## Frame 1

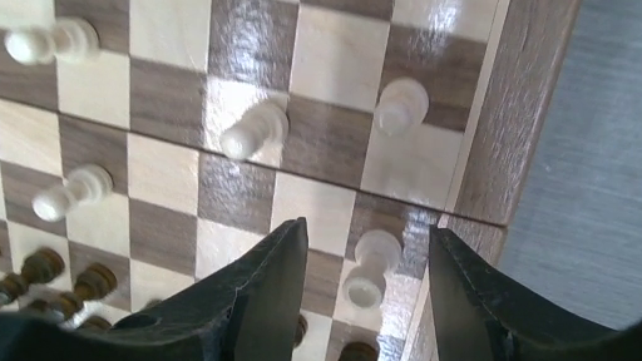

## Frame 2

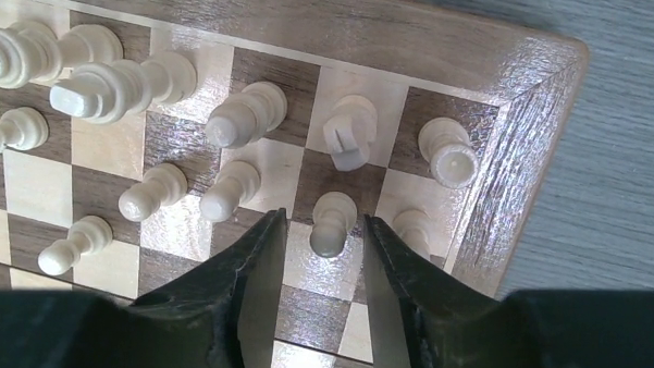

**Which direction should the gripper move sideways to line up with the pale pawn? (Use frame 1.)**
left

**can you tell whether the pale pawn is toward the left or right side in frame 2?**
left

